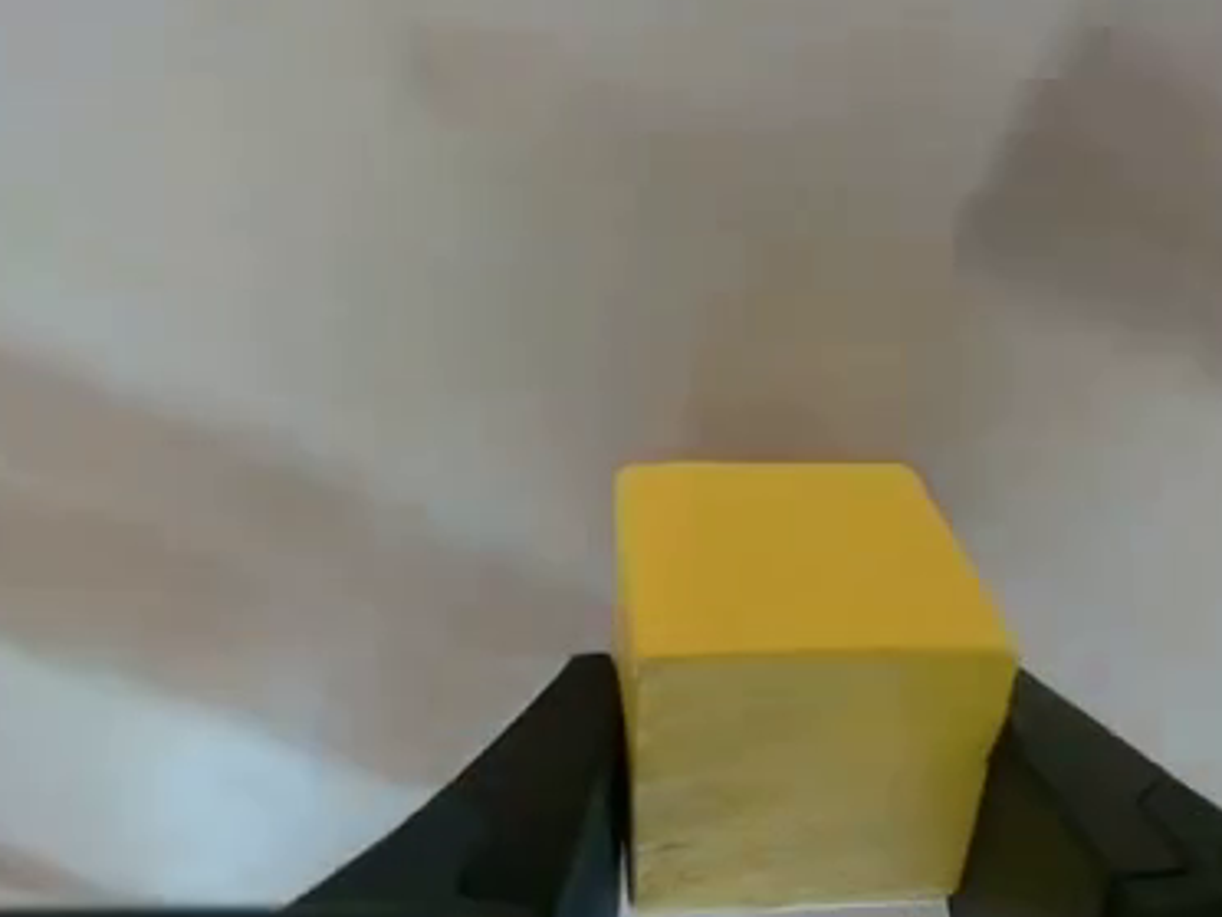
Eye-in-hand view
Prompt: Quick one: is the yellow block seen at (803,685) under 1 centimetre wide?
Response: no

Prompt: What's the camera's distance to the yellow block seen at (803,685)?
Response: approx. 8.5 centimetres

